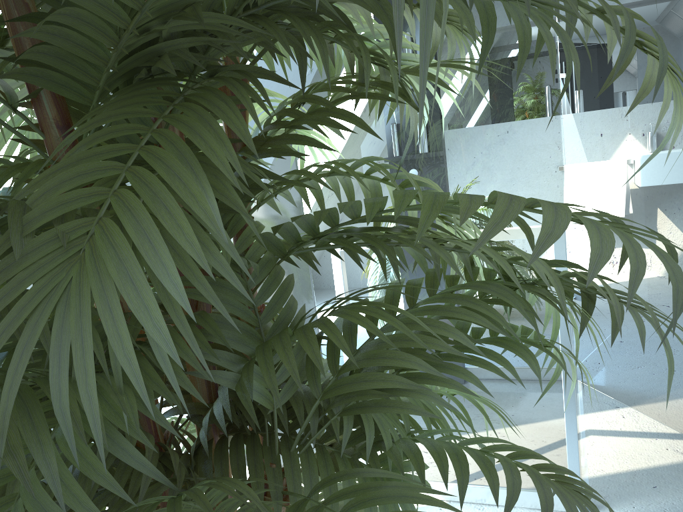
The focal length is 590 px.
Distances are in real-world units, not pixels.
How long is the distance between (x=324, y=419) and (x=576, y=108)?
2133mm

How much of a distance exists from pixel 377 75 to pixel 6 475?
0.53 meters

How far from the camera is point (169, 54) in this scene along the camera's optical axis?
48cm

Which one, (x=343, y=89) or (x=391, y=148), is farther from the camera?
(x=391, y=148)

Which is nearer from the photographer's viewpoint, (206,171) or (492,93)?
(206,171)

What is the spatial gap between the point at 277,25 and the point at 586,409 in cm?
227

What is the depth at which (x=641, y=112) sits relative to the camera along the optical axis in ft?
6.66

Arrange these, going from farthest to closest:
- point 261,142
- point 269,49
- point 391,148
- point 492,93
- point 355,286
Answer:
point 355,286 > point 391,148 > point 492,93 > point 261,142 > point 269,49

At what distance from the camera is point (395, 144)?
170 cm

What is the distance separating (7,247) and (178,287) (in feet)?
0.30

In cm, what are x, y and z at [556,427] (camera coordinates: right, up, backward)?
(61, -49, -169)

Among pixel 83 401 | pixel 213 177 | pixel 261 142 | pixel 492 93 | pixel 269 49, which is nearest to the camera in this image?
pixel 83 401

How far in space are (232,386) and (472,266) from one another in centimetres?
31

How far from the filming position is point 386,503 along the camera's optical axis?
45 centimetres

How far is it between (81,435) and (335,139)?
4.93ft

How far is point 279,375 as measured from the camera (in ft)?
1.83

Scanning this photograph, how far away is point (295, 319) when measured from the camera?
59 cm

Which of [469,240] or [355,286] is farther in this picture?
[355,286]

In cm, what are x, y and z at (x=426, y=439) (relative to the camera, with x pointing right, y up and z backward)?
(8, -18, -57)

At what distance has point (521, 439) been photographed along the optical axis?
1734 mm

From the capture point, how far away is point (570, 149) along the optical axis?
7.98ft

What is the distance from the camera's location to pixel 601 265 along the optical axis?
0.30 m

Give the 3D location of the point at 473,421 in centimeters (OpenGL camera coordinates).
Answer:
(40, -50, -177)
